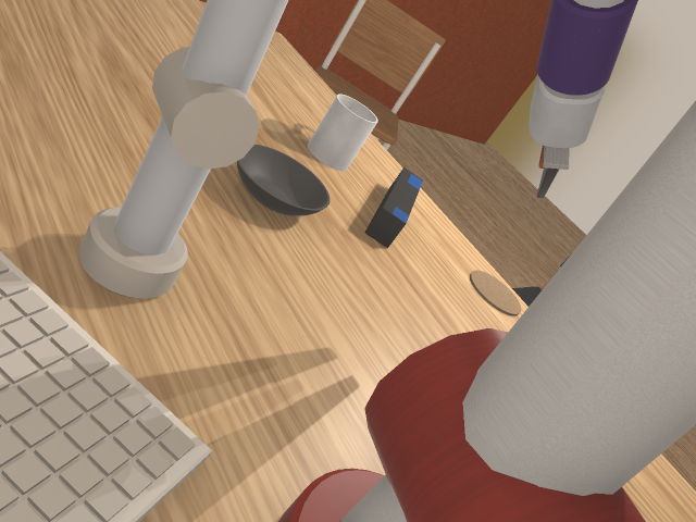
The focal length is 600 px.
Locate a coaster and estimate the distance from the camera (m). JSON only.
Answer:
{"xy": [495, 293], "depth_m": 0.848}

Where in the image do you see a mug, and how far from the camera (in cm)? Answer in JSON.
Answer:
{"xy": [342, 133], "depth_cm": 85.3}

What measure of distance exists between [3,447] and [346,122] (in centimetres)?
63.8

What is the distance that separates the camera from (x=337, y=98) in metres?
0.852

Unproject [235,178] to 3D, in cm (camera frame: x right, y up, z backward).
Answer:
(-13.1, 9.6, -69.6)

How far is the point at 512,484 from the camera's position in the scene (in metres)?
0.257

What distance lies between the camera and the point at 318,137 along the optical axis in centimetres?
87.4

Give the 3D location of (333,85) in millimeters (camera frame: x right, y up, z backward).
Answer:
(-64, 763, -2591)

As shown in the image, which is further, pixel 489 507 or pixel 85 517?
pixel 85 517

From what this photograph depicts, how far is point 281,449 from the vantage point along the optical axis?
1.397 ft

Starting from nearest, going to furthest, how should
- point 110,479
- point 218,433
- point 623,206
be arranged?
1. point 623,206
2. point 110,479
3. point 218,433

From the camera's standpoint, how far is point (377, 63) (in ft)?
8.868

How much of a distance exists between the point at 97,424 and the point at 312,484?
13.5 centimetres

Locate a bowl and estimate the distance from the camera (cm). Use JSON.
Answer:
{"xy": [282, 183], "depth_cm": 73.8}

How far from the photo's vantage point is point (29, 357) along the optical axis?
0.356 meters

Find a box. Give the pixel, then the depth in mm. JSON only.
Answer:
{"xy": [395, 208], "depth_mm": 776}

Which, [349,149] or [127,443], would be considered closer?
[127,443]

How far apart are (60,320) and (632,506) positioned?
34.1 cm

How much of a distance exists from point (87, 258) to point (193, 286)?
3.62 inches

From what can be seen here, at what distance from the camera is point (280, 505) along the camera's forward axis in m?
0.390

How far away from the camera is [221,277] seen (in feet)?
1.769
